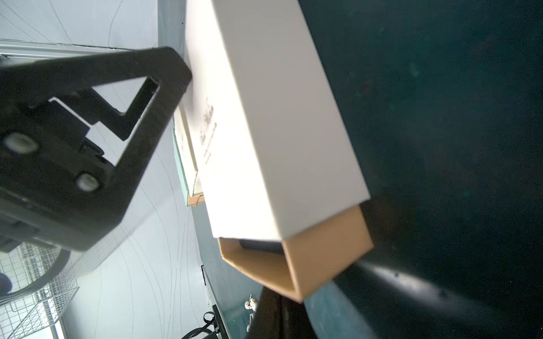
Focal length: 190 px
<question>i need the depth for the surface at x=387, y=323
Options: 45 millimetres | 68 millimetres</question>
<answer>68 millimetres</answer>
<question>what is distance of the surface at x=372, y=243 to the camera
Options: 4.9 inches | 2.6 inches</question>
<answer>2.6 inches</answer>
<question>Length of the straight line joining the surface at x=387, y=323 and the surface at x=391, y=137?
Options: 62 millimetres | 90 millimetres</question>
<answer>62 millimetres</answer>
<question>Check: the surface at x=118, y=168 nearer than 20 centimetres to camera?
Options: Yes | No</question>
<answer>Yes</answer>
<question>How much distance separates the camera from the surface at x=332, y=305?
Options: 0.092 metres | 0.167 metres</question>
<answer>0.092 metres</answer>
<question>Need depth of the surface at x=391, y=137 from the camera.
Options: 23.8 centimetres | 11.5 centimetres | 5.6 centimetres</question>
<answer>5.6 centimetres</answer>
